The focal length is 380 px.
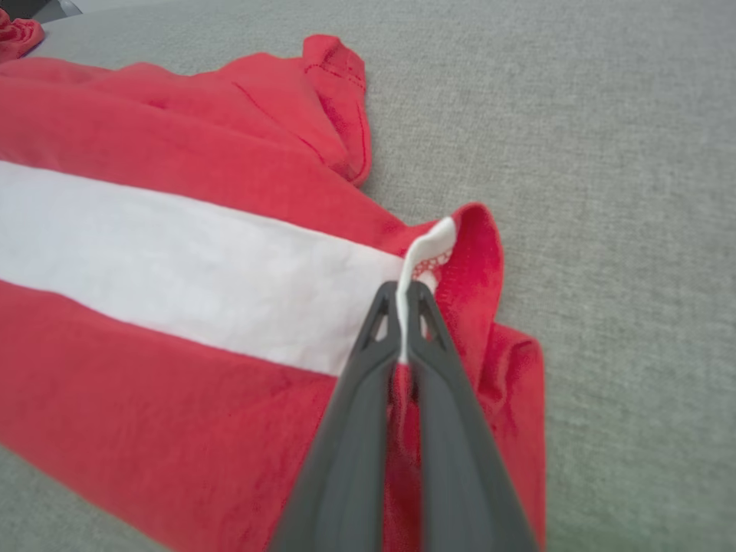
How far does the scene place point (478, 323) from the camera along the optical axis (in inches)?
3.71

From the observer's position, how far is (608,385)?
0.090m

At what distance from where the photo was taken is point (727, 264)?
0.094 metres

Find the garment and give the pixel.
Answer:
(148, 253)

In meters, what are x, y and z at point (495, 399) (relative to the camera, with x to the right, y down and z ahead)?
(0.031, 0.031, 0.090)

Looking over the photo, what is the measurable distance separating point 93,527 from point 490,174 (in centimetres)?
16.7

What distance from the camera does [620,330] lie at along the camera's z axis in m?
0.095

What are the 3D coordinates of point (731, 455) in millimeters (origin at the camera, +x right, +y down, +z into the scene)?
(84, 42, 76)

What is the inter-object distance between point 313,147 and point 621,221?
0.098 metres

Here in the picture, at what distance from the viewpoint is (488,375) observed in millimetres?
92

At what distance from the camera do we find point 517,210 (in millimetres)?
120

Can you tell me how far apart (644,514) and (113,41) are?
0.407 meters

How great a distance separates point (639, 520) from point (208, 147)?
143mm

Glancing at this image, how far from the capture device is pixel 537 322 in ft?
0.334

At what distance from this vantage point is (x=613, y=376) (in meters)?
0.090

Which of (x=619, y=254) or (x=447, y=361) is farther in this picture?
(x=619, y=254)

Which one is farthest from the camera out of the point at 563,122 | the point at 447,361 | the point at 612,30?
the point at 612,30

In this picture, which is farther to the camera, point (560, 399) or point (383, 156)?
point (383, 156)
